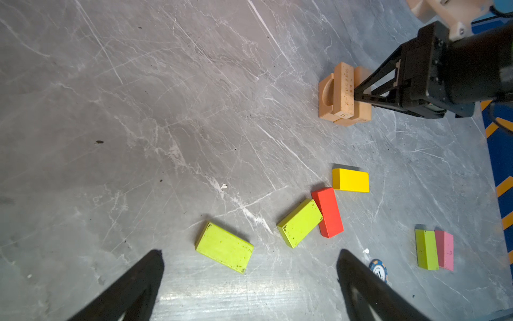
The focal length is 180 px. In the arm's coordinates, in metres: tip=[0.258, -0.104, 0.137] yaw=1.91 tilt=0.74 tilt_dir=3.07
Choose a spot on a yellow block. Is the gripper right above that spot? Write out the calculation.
Yellow block: at (351, 181)
Where the gripper would land: (212, 227)
Gap right in the image: about 0.208 m
Gap up in the image: about 0.053 m
Image right, in the arm's axes = (cos(yaw), sin(yaw)) = (cos(1.91), sin(1.91)) = (-0.333, 0.943)
Image up, in the arm's axes = (-sin(yaw), cos(yaw)) = (-0.943, -0.333)
Move = gap right * image right + gap up * image up = 0.208 * (-0.333, 0.943) + 0.053 * (-0.943, -0.333) = (-0.119, 0.178) m
New position = tip + move = (0.258, -0.104) + (-0.119, 0.178) = (0.139, 0.074) m
Distance to move = sqrt((-0.119)^2 + 0.178^2) = 0.214 m
Lined up (within 0.02 m)? 0.214 >= 0.02, so no
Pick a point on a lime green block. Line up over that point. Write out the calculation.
Lime green block: at (218, 244)
Where the gripper would land: (212, 227)
Gap right in the image: about 0.007 m
Gap up in the image: about -0.016 m
Image right, in the arm's axes = (cos(yaw), sin(yaw)) = (cos(1.91), sin(1.91)) = (-0.333, 0.943)
Image up, in the arm's axes = (-sin(yaw), cos(yaw)) = (-0.943, -0.333)
Move = gap right * image right + gap up * image up = 0.007 * (-0.333, 0.943) + (-0.016) * (-0.943, -0.333) = (0.013, 0.012) m
New position = tip + move = (0.258, -0.104) + (0.013, 0.012) = (0.271, -0.092) m
Distance to move = sqrt(0.013^2 + 0.012^2) = 0.018 m
Lined up to begin with (within 0.02 m)? 0.018 < 0.02, so yes
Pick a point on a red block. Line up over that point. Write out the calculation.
Red block: at (330, 225)
Where the gripper would land: (212, 227)
Gap right in the image: about 0.162 m
Gap up in the image: about -0.005 m
Image right, in the arm's axes = (cos(yaw), sin(yaw)) = (cos(1.91), sin(1.91)) = (-0.333, 0.943)
Image up, in the arm's axes = (-sin(yaw), cos(yaw)) = (-0.943, -0.333)
Move = gap right * image right + gap up * image up = 0.162 * (-0.333, 0.943) + (-0.005) * (-0.943, -0.333) = (-0.049, 0.154) m
New position = tip + move = (0.258, -0.104) + (-0.049, 0.154) = (0.209, 0.050) m
Distance to move = sqrt((-0.049)^2 + 0.154^2) = 0.162 m
Lined up to begin with (within 0.02 m)? 0.162 >= 0.02, so no
